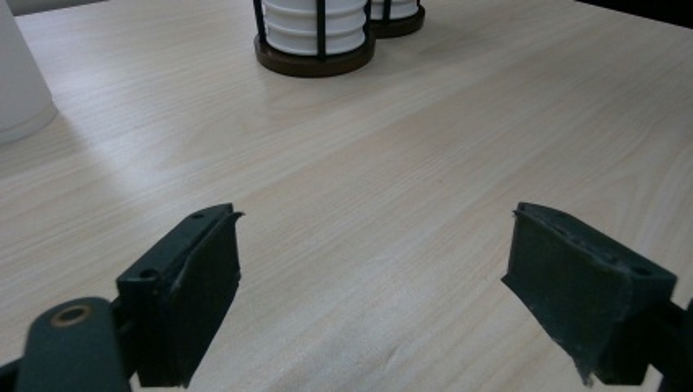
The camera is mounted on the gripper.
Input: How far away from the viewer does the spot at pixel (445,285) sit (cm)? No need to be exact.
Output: 15 cm
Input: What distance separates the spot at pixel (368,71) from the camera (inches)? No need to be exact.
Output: 12 in
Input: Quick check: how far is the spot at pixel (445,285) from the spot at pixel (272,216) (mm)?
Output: 90 mm
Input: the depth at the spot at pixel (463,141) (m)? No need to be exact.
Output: 0.23 m
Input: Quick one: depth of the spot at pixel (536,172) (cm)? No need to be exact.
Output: 21 cm
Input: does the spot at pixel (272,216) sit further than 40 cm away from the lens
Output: no
